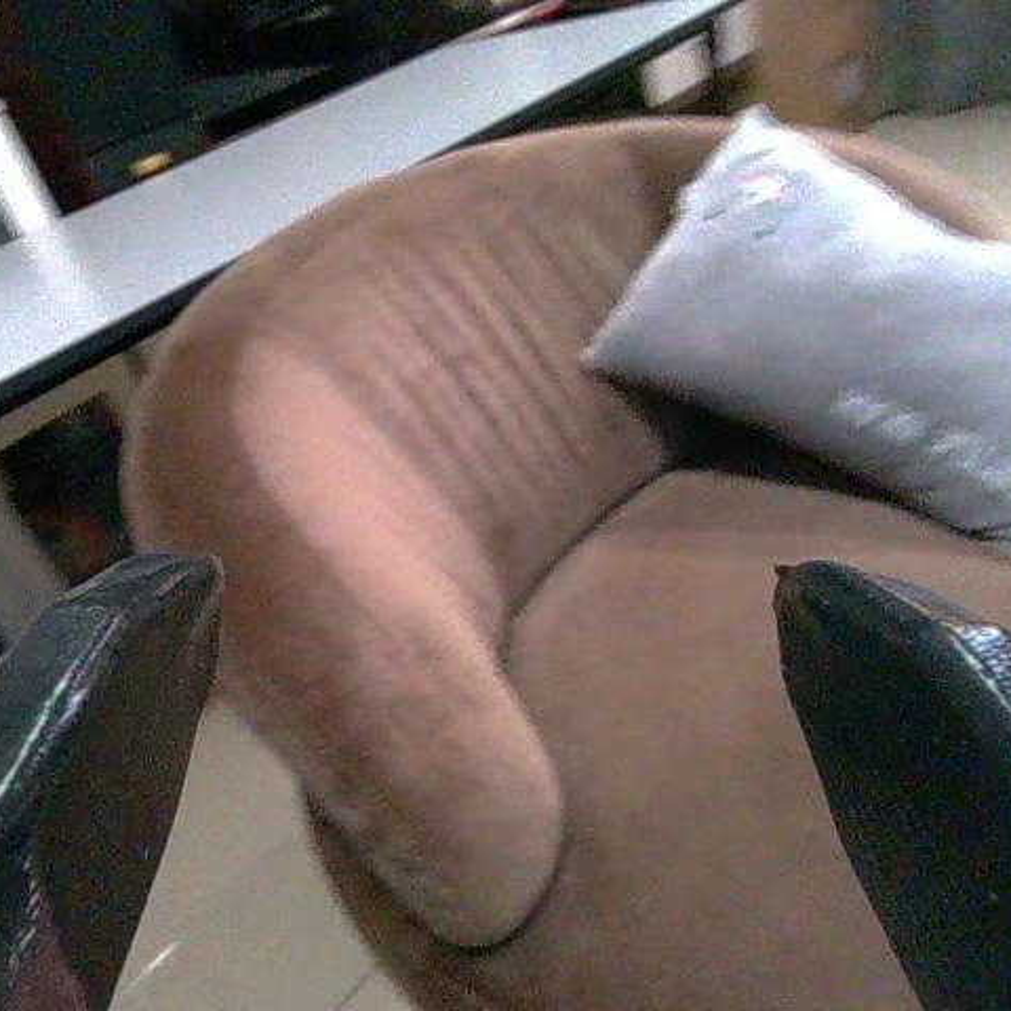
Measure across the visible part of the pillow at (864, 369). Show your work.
Actual size ≈ 21.3 cm
Edges: (824, 456), (934, 219)
Size in the image = √((934 − 824)² + (456 − 219)²) = 261 px
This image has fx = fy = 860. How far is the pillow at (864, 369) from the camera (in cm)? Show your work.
Distance = focal length × actual size / size in the image = 860 × 21.3 / 261 = 70.2 cm
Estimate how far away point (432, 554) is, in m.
0.636
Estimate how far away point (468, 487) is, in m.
0.722
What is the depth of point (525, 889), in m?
0.511
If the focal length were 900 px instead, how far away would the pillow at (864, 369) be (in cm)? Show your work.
Distance = focal length × actual size / size in the image = 900 × 21.3 / 261 = 73.4 cm
